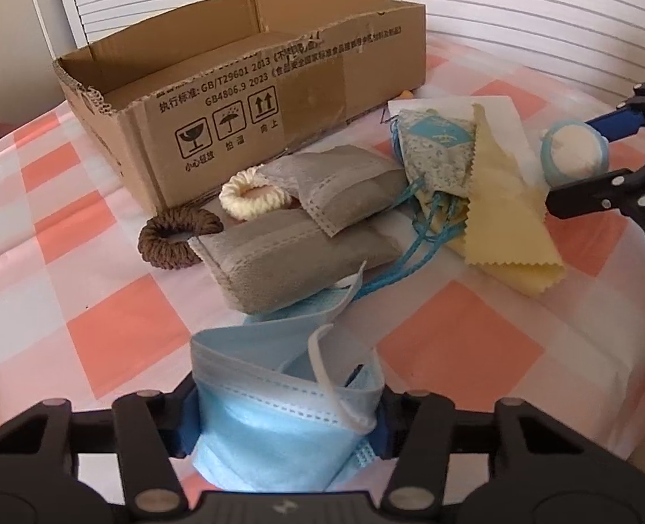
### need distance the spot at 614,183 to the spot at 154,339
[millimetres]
approx. 234 mm

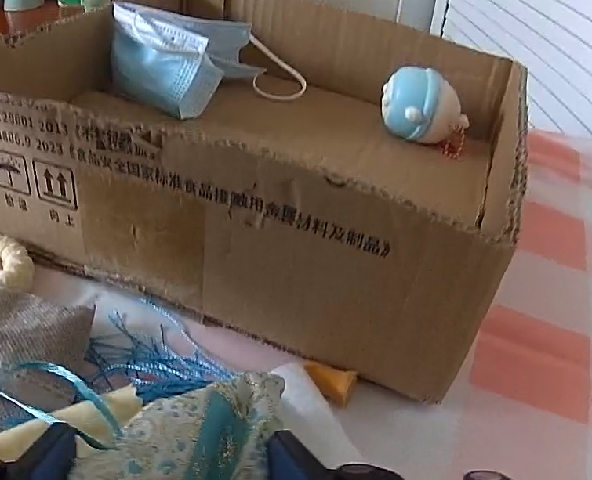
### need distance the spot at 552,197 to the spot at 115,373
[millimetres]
approx. 294 mm

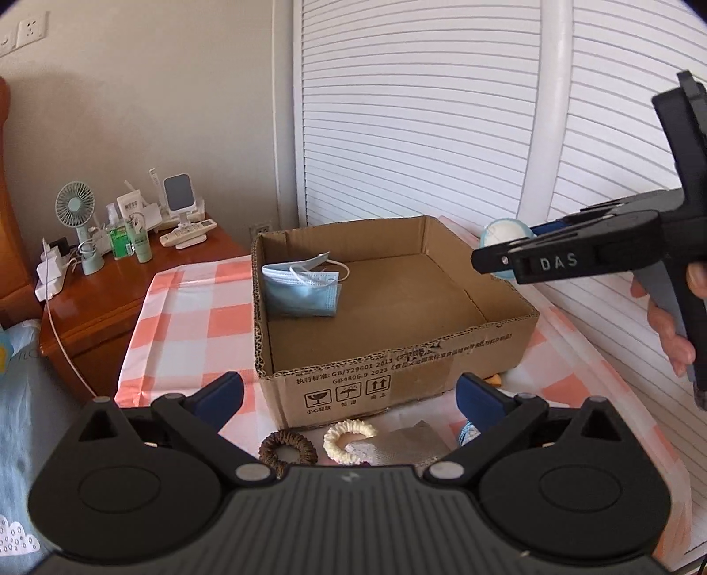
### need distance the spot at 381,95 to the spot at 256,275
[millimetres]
approx. 552 mm

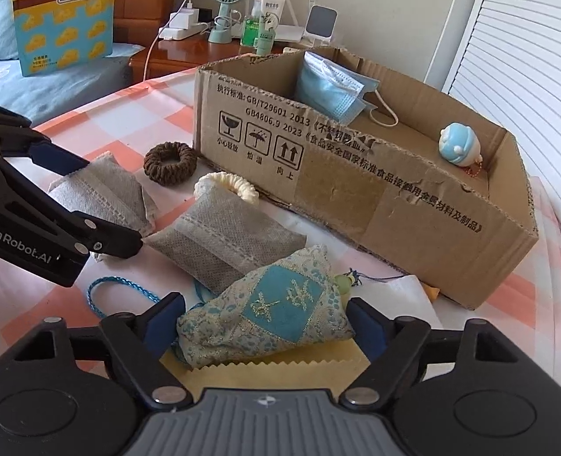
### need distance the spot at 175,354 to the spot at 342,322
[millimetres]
approx. 77 mm

